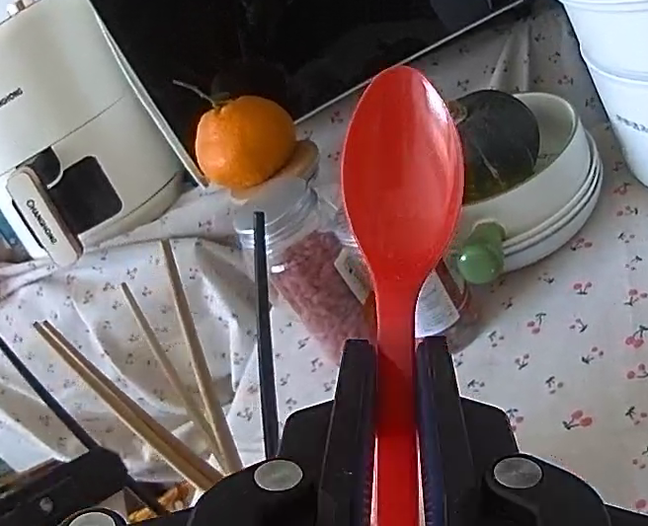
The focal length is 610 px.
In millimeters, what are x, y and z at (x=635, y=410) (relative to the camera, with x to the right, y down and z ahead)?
(172, 87, 305)

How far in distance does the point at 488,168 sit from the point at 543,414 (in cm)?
17.9

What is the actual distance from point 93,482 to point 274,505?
0.16 m

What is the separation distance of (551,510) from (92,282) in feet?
2.19

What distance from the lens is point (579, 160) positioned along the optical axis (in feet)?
1.33

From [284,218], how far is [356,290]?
2.96 inches

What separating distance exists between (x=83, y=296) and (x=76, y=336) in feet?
0.16

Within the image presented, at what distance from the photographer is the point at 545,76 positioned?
613 mm

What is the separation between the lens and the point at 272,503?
0.251 ft

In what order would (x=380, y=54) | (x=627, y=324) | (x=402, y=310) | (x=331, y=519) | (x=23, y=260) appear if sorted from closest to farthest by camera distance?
(x=331, y=519) → (x=402, y=310) → (x=627, y=324) → (x=380, y=54) → (x=23, y=260)

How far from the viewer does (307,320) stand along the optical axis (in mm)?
429

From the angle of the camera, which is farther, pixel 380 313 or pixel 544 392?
pixel 544 392

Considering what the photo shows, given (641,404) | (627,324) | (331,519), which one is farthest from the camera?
(627,324)

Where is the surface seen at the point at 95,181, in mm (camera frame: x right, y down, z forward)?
(-260, -87, 650)

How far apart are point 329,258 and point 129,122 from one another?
0.38 m

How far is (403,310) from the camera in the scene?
0.12 m

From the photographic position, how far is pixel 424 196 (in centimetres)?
12.7

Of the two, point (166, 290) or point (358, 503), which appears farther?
point (166, 290)

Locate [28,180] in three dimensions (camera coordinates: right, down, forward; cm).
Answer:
(-31.0, -7.8, 57.8)

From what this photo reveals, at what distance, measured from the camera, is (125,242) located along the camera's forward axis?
66.7 centimetres

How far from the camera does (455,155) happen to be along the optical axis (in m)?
0.12

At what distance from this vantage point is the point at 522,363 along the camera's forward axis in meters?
0.38

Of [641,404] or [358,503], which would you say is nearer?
[358,503]
